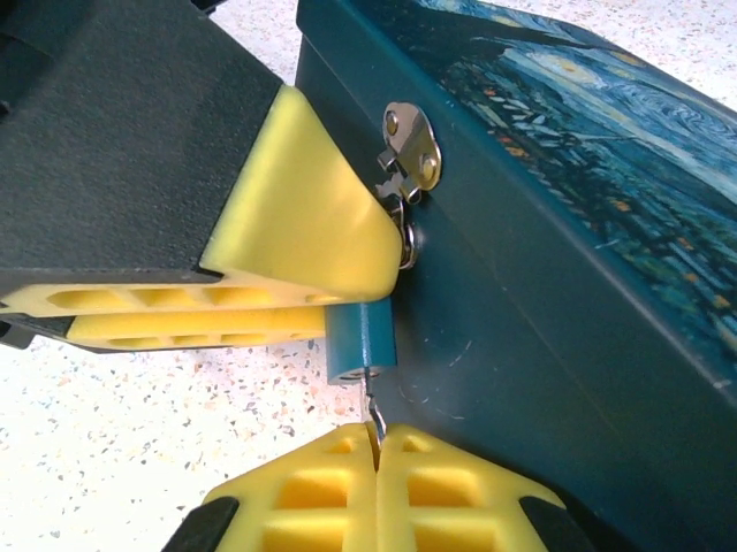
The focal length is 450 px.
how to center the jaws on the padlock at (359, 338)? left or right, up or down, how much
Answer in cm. 0.3 centimeters to the left and 2.4 centimeters up.
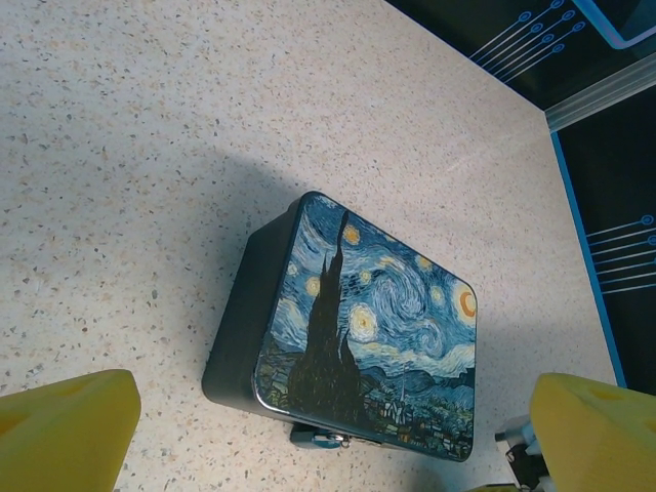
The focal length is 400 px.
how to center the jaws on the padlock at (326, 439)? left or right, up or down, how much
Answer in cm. 0.4 centimeters to the left and 14.7 centimeters down.
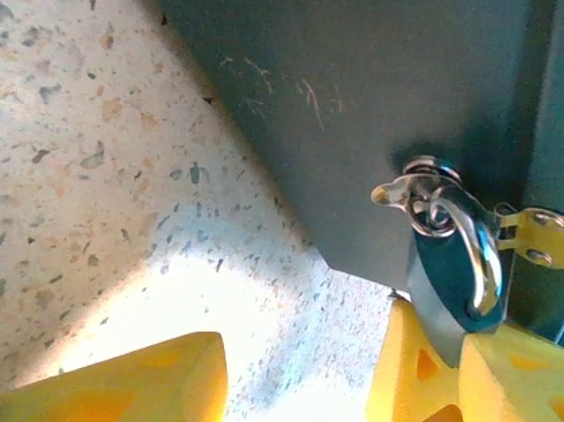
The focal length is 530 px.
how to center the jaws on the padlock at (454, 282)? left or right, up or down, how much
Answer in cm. 2.0 centimeters to the right and 1.2 centimeters up.
